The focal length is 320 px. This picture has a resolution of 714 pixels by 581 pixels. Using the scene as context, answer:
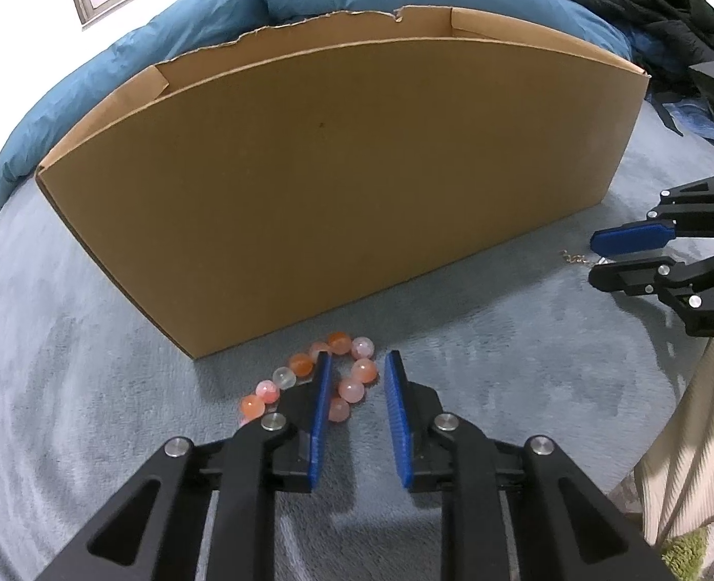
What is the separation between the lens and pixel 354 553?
0.083m

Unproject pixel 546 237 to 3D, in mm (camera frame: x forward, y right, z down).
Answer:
(163, 114, -31)

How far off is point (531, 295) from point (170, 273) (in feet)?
0.519

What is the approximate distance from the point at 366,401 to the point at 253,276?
65 millimetres

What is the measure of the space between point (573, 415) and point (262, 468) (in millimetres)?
122

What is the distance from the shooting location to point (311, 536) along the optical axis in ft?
0.286

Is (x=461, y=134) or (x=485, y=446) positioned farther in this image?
(x=461, y=134)

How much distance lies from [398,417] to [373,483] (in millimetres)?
35

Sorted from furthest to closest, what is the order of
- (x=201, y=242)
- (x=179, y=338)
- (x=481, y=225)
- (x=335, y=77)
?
(x=481, y=225)
(x=179, y=338)
(x=201, y=242)
(x=335, y=77)

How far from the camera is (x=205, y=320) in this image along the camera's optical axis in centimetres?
11.8

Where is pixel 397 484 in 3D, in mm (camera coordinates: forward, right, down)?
(98, 15, 70)

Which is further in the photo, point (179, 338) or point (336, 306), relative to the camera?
point (336, 306)

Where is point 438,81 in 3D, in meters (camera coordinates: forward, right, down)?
(0.075, 0.024, -0.060)

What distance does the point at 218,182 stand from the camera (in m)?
0.077

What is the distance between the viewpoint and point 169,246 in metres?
0.086

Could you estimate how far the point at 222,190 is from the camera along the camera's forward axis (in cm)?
8.0

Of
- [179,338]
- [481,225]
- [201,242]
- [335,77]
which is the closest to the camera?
[335,77]

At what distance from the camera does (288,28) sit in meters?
0.194

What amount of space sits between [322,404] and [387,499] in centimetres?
4.6

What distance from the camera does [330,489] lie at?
0.098 metres

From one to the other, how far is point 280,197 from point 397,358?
0.069 metres

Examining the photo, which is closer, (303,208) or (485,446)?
(485,446)

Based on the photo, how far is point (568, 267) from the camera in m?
0.149
